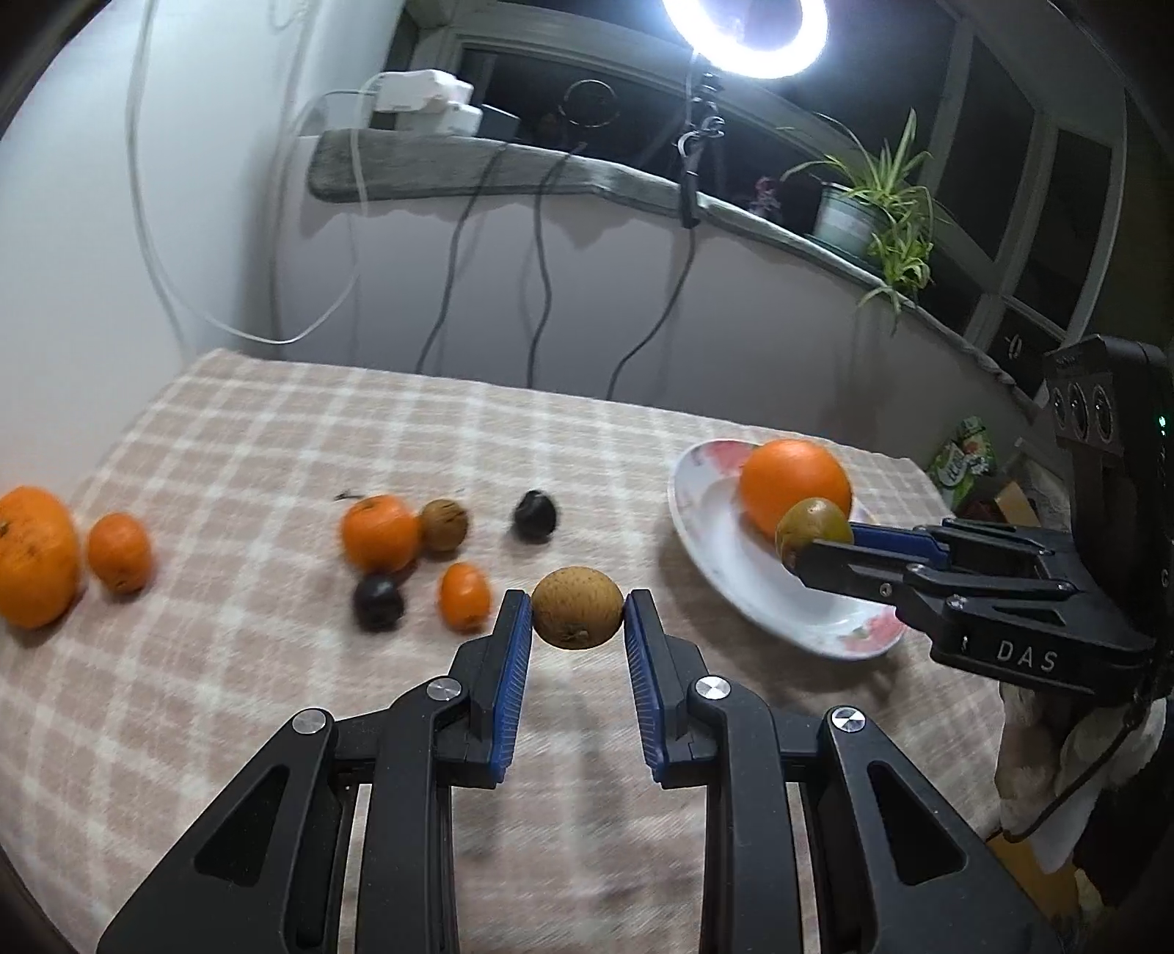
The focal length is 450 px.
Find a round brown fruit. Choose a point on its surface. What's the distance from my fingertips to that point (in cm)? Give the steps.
Where the fingertips would meet: pixel (577, 605), depth ≈ 13.1 cm
Round brown fruit: pixel (577, 601), depth ≈ 11.9 cm
Forward = object depth − fingertip depth = 11.9 − 13.1 = -1.2 cm
Right of the fingertips ≈ 0.0 cm
Down from the fingertips ≈ -0.4 cm
Distance = √(forward² + right² + down²) = √((-1.2)² + 0.0² + (-0.4)²) = 1.3 cm
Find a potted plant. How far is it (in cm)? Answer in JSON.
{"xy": [878, 216], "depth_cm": 45.9}
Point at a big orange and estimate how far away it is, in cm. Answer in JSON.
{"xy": [784, 472], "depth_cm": 24.6}
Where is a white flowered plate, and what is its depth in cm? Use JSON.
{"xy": [731, 555], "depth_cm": 25.6}
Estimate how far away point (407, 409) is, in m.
0.29
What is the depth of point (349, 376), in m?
0.31
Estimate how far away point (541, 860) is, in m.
0.11
